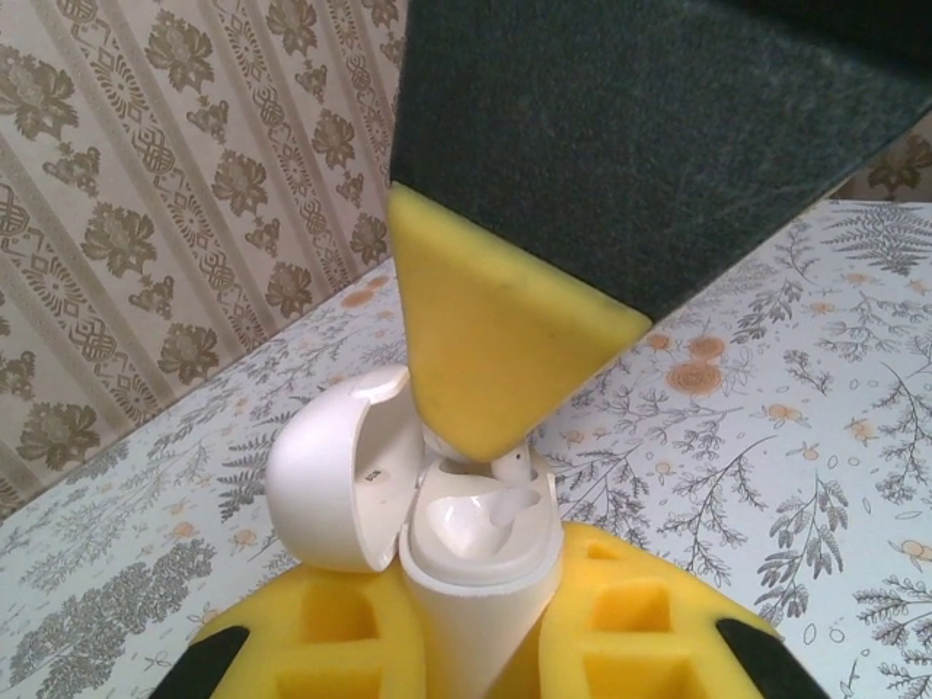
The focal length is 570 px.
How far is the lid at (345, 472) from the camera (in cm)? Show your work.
Physical span: about 2.3 cm
Opposite edges: (345, 382), (345, 571)
Span in the image = 571 - 382 = 189 px
Distance from the camera = focal length * physical span / span in the image = 570 * 2.3 / 189 = 6.9 cm
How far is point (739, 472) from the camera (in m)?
0.354
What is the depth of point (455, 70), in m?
0.060
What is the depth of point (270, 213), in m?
0.667
